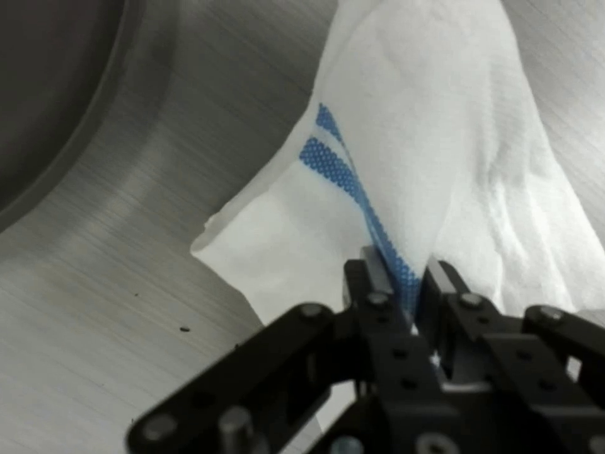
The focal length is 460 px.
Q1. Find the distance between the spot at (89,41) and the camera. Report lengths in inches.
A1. about 8.5 in

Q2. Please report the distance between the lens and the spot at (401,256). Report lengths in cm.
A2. about 15.4 cm

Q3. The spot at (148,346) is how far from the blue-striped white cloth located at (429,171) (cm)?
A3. about 19.7 cm

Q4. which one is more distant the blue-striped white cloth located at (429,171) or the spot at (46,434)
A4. the spot at (46,434)

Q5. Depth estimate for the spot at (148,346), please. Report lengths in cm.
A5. about 27.1 cm

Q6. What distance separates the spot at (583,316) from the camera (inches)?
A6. about 10.1 in

